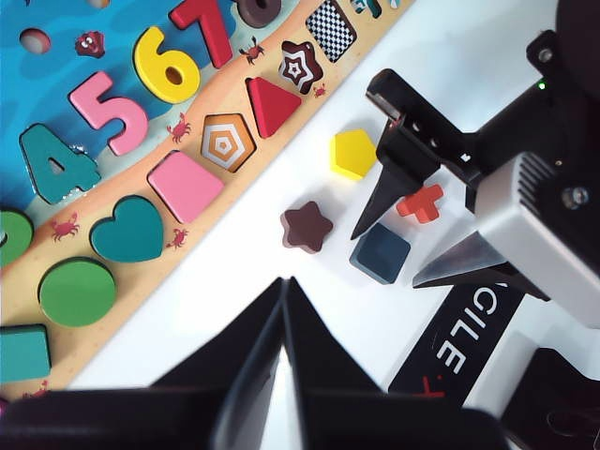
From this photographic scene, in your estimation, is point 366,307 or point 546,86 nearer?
point 546,86

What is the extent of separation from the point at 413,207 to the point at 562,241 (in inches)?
6.39

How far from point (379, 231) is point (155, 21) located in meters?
0.181

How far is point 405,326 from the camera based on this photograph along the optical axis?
0.959 ft

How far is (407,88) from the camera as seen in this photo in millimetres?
218

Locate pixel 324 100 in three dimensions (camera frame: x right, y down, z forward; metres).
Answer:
(0.012, -0.087, 0.295)

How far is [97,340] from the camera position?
0.738 feet

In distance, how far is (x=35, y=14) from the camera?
203 mm

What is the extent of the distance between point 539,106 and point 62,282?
0.239m

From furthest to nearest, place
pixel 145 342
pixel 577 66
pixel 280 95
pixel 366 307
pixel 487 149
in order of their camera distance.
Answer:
1. pixel 366 307
2. pixel 280 95
3. pixel 145 342
4. pixel 487 149
5. pixel 577 66

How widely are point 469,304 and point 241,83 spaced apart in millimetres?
248

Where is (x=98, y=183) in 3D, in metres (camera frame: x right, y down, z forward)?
(-0.108, -0.022, 0.220)

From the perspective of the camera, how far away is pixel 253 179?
0.273 metres

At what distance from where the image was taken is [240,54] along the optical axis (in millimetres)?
258

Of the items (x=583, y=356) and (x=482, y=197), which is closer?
(x=482, y=197)

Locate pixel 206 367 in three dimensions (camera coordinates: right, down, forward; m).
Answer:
(-0.017, 0.024, 0.071)

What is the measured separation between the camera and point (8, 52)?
19.8cm

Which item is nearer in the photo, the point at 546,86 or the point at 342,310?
the point at 546,86

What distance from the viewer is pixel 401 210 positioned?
0.985 ft

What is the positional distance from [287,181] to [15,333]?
16.8 centimetres

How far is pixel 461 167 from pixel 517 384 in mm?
244

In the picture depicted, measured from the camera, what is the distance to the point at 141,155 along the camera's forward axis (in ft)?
0.757

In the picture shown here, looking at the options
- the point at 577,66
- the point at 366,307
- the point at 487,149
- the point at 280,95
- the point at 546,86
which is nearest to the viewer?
the point at 577,66
